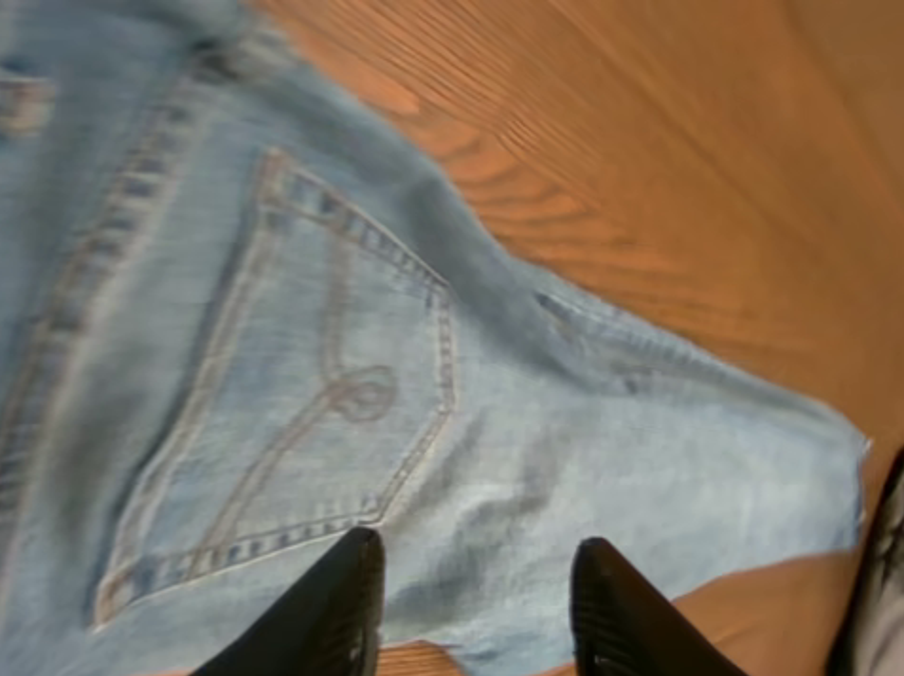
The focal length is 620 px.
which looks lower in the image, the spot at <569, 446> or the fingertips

the fingertips

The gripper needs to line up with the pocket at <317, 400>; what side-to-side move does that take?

left: 7.1 cm

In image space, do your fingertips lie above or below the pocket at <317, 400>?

below

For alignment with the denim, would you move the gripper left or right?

left

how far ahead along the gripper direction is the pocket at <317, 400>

15.8 cm

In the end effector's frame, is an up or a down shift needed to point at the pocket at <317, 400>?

down

